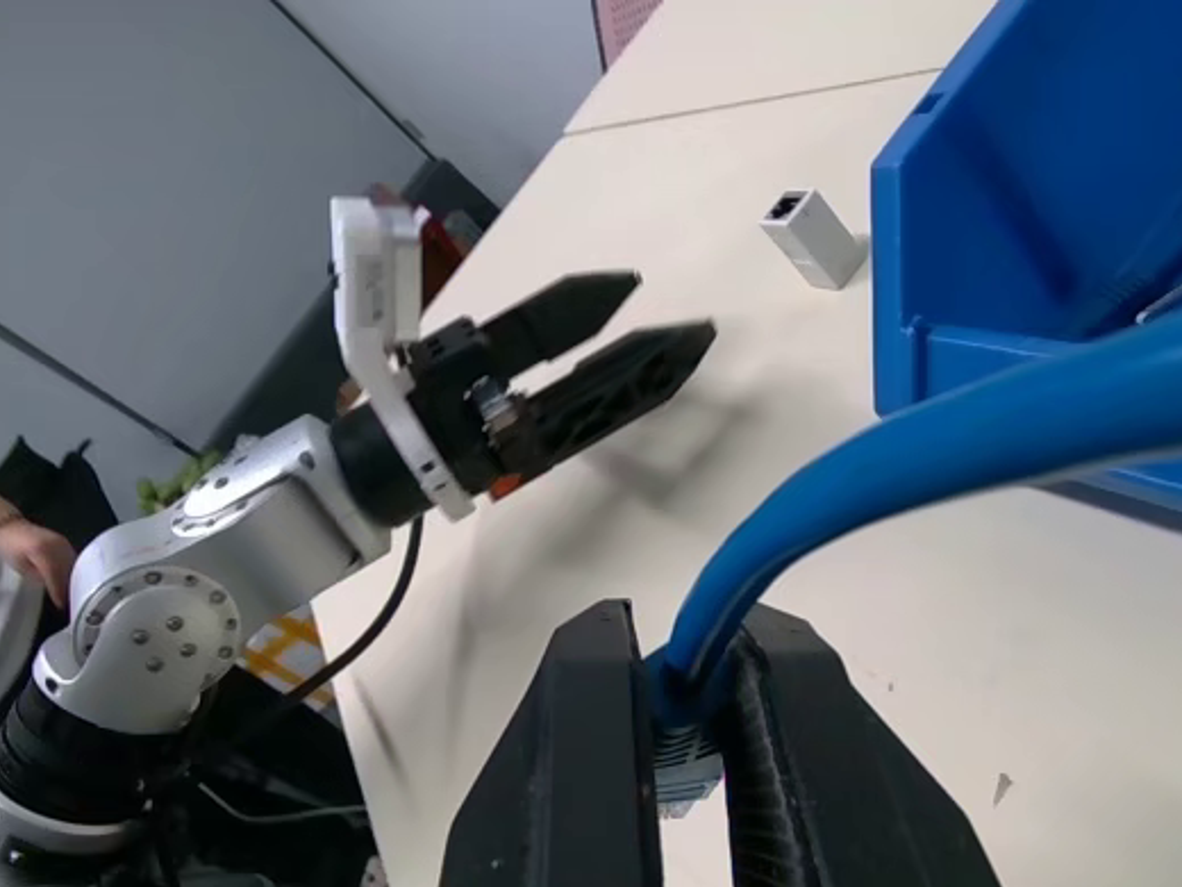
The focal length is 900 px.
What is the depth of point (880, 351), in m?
0.228
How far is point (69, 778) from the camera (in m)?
0.317
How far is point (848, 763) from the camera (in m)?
0.068
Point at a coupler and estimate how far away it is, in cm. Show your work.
Position in the image: (812, 233)
Edges: (773, 204), (853, 271)
Size in the image = sqrt((853 - 773)^2 + (271 - 204)^2) = 104 px
Real size ≈ 3.9 cm
Distance = focal length * real size / size in the image = 900 * 3.9 / 104 = 33.8 cm
